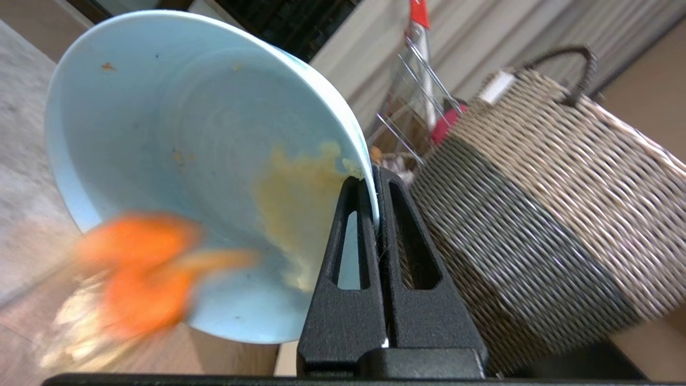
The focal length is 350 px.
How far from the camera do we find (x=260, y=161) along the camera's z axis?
0.528ft

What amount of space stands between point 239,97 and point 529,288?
47.5cm

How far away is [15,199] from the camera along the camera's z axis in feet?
2.374

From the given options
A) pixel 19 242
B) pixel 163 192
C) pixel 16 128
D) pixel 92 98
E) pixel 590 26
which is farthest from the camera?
pixel 590 26

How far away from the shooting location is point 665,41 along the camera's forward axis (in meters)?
1.282

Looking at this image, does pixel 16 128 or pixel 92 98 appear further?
pixel 16 128

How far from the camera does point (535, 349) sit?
499 millimetres

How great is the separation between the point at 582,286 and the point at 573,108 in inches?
9.34

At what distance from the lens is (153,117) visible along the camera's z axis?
14.1 centimetres

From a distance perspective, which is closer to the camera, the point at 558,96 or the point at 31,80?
the point at 558,96

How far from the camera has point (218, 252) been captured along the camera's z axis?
165mm

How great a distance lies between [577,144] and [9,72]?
1425 mm

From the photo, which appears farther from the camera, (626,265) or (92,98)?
(626,265)

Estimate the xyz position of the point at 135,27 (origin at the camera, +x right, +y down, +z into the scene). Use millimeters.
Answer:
(-62, -49, 100)

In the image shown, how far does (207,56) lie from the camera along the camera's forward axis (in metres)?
0.124

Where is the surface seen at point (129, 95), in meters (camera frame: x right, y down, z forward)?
(-0.080, -0.036, 0.126)

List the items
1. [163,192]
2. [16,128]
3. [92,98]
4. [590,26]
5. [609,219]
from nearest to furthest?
[92,98] < [163,192] < [609,219] < [16,128] < [590,26]

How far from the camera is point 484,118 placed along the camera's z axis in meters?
0.548

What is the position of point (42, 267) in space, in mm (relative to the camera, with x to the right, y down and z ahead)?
(-595, 143, 667)

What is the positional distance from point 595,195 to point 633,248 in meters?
0.079

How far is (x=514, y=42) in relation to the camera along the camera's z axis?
4.453 feet

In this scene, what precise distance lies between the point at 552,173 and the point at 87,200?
1.647 ft

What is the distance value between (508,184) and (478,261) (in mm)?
119
